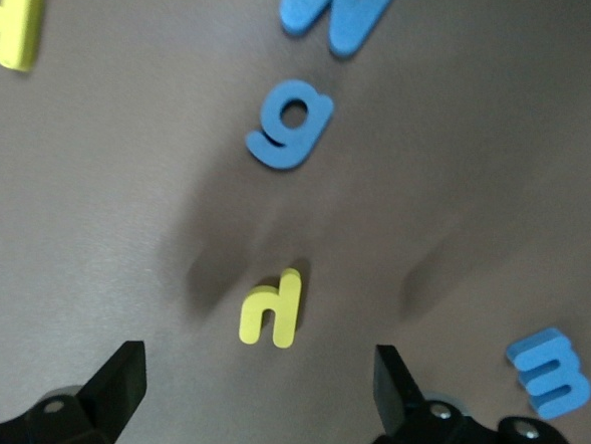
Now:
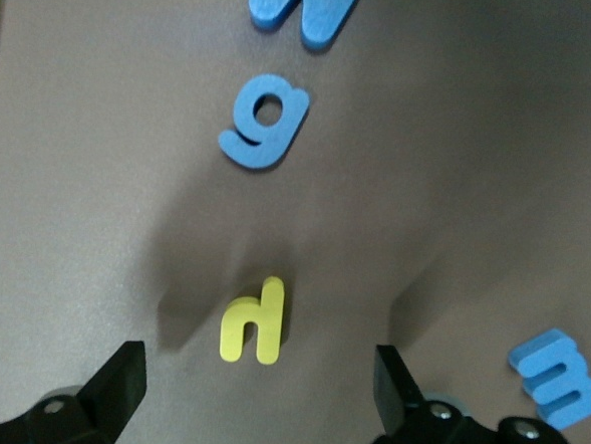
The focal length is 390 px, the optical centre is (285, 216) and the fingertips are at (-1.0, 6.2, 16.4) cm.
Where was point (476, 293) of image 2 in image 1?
[478, 289]
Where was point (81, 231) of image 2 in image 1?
[114, 219]
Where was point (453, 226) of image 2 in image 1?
[460, 225]
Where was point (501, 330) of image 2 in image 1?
[500, 326]
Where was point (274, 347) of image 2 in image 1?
[289, 332]
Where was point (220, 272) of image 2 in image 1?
[241, 261]
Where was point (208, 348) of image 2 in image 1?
[228, 330]
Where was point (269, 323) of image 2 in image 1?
[286, 311]
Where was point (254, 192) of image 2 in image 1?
[276, 189]
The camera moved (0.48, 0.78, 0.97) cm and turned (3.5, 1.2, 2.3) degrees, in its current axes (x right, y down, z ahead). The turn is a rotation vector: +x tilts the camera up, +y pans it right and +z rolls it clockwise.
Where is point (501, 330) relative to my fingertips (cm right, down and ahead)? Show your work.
In image 1: (500, 326)
Lens distortion: small, but the shift is too small to rely on once the turn is undone
Estimated depth ≈ 15.4 cm
Right of the camera = (x - centre x) · depth / focal length = (501 - 285) · 15.4 / 390 = 8.5 cm
Down from the camera = (y - centre y) · depth / focal length = (330 - 216) · 15.4 / 390 = 4.5 cm
Offset = (right, down, depth) - fingertips = (8.5, 4.5, 15.4) - (-1.0, 6.2, 16.4) = (9.5, -1.7, -1.0) cm
Between the fingers? no
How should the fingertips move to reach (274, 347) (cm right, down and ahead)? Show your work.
In image 1: (289, 332)
Lens distortion: small
Corrected for the turn = (289, 332) rotated by (-3.5, -1.2, -2.3) degrees = (286, 358)
Shift in x = 286 - 274 = 12 px
Pixels from centre = 286 - 285 = 1 px
Depth = (focal length · move right - pixels from centre · move ahead) / shift = (390 · 0.48 - 1 · 0.97) / 12 = (187.2 - 0.97) / 12 = 186.23 / 12 = 15.5 cm
Right of the camera = (x - centre x) · depth / focal length = (274 - 285) · 15.5 / 390 = -0.4 cm
Down from the camera = (y - centre y) · depth / focal length = (347 - 216) · 15.5 / 390 = 5.2 cm
Offset = (right, down, depth) - fingertips = (-0.4, 5.2, 15.5) - (-1.0, 6.2, 16.4) = (0.6, -1.0, -0.9) cm
Between the fingers? maybe
